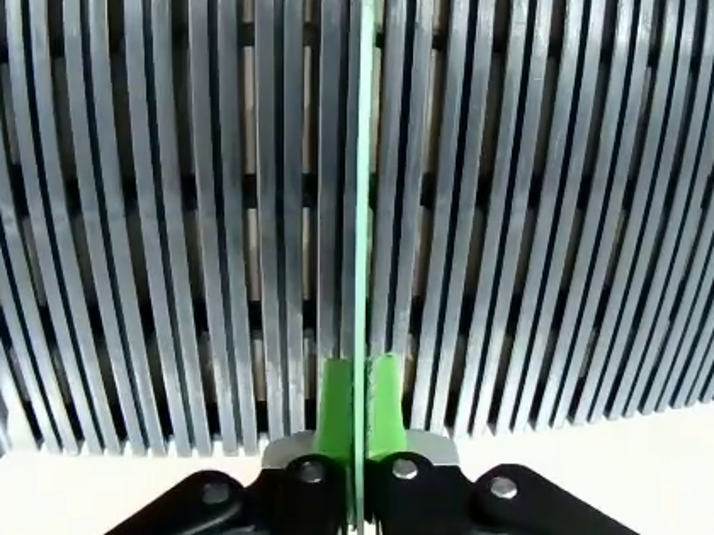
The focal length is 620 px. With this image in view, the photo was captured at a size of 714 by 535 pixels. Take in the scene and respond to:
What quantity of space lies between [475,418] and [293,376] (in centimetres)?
6.7

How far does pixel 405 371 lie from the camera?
0.196 m

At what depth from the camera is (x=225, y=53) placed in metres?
0.138

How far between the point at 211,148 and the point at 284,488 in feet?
0.280

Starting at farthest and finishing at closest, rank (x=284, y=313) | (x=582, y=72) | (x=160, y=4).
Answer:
1. (x=284, y=313)
2. (x=582, y=72)
3. (x=160, y=4)

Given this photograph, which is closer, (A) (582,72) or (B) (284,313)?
(A) (582,72)

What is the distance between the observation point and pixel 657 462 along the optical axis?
10.42 inches

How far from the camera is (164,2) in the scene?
0.130 metres

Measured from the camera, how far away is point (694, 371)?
21.8 cm

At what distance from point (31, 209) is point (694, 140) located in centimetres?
19.4

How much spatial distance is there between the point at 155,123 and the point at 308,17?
0.046 metres

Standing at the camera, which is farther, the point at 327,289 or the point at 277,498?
the point at 327,289

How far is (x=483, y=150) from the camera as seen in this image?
6.50 inches

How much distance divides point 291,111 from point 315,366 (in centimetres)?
8.1

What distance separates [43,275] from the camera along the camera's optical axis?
15.8cm

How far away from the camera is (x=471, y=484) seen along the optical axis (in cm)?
10.7

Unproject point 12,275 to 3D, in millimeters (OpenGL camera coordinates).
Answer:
(-100, -4, -159)

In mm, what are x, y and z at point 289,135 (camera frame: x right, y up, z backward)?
(-17, 33, -150)

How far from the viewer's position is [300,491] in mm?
105

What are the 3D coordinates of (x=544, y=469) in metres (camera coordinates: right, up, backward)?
(0.080, -0.088, -0.247)

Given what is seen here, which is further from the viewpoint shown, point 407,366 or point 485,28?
point 407,366

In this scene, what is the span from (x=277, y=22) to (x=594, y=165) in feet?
0.320

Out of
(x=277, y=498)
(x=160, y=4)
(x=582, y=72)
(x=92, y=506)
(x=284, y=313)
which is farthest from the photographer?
(x=92, y=506)
